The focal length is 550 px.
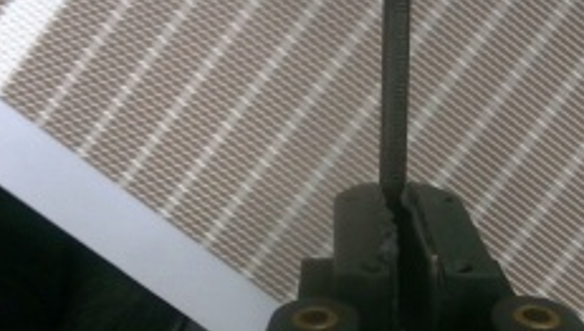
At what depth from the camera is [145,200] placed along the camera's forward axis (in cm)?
14.2

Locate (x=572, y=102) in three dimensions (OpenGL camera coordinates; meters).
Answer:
(0.073, 0.016, -0.137)

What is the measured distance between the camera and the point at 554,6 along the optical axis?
137 mm

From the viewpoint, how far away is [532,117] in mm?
137

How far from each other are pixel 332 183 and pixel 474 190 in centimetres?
3.7

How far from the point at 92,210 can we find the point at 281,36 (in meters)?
0.065

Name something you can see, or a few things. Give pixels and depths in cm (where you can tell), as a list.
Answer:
- striped mat (185,49): 14.1 cm
- thin dark stick (393,39)

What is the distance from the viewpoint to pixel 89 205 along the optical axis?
14.2 cm

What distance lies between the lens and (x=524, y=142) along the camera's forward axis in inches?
5.41

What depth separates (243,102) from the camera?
5.53 inches

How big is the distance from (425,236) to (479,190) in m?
0.064

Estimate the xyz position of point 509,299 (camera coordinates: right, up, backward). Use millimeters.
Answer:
(29, -18, -69)

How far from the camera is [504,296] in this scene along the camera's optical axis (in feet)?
0.232

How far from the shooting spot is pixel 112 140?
0.142 m

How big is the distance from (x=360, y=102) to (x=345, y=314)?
0.079 meters
